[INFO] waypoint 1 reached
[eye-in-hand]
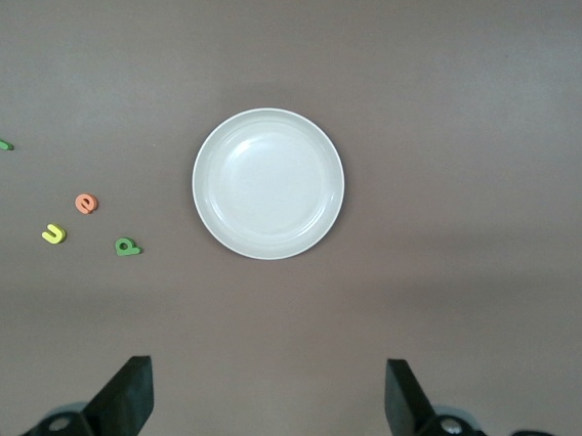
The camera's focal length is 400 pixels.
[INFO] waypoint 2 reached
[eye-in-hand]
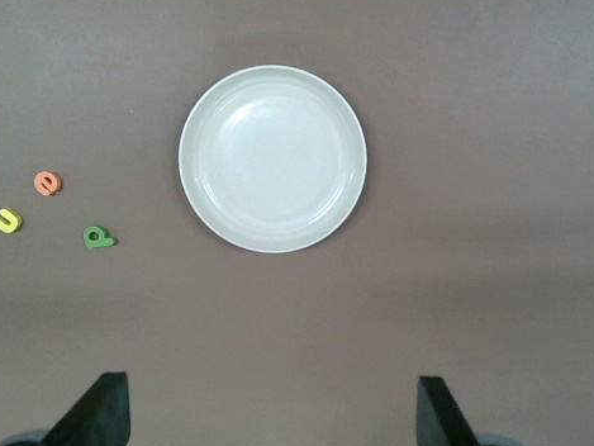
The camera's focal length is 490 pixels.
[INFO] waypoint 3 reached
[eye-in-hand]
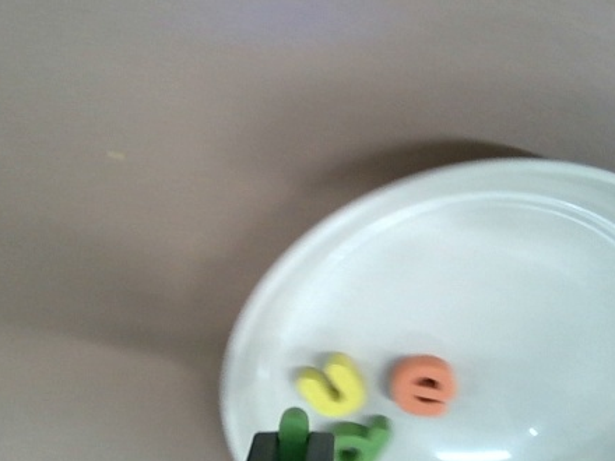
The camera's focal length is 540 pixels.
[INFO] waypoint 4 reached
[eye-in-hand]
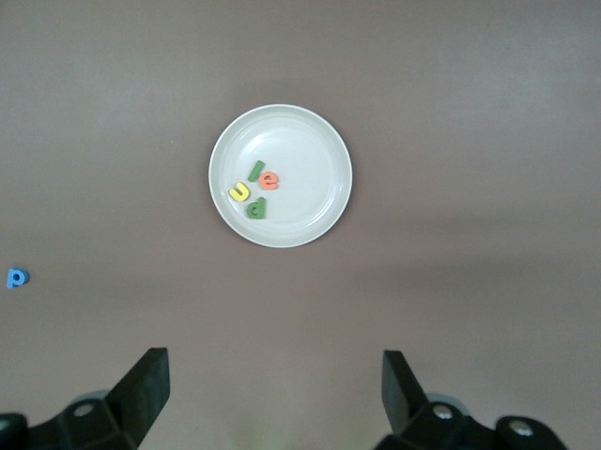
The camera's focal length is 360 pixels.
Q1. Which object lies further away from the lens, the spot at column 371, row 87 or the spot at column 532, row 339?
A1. The spot at column 532, row 339

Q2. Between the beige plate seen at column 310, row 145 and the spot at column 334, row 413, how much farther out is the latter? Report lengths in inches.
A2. Approximately 4.2 inches

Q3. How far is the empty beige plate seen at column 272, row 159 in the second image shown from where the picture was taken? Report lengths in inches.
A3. Approximately 21.1 inches

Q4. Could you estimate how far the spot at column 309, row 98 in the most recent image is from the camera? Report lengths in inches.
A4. Approximately 19.8 inches

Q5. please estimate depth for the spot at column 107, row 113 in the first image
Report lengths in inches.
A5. Approximately 20.8 inches

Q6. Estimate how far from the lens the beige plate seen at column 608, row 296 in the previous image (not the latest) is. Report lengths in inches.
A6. Approximately 7.9 inches

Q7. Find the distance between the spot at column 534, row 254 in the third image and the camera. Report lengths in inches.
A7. Approximately 7.7 inches

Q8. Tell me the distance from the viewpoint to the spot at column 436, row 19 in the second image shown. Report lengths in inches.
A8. Approximately 19.9 inches

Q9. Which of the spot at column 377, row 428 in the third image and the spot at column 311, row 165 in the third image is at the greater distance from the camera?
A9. The spot at column 377, row 428 in the third image

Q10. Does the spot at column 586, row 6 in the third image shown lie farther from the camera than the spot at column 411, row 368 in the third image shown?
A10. Nope

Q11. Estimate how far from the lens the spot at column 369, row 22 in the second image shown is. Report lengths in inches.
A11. Approximately 20.0 inches

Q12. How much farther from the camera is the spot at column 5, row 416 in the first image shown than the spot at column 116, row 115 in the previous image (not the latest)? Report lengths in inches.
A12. 16.4 inches

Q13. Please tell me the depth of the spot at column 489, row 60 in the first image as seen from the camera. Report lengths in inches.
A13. Approximately 20.2 inches

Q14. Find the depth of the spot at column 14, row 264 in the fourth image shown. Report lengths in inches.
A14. Approximately 21.9 inches

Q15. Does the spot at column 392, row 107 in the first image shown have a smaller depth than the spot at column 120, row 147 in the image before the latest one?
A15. Nope

